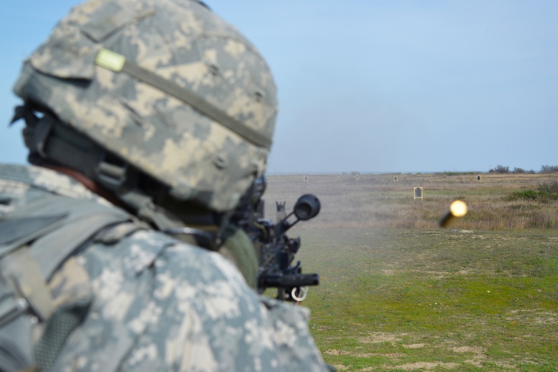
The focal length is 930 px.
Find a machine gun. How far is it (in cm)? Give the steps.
Pixel: (277, 244)
Edge pixels: (260, 178), (293, 300)
Apparent size = sqrt((293 - 260)^2 + (300 - 178)^2) = 126 px
Real size ≈ 20.0 cm
Depth = focal length * real size / apparent size = 930 * 20.0 / 126 = 147.6 cm
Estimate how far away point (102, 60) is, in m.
0.891
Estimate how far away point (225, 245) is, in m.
1.068
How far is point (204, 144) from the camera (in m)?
0.917
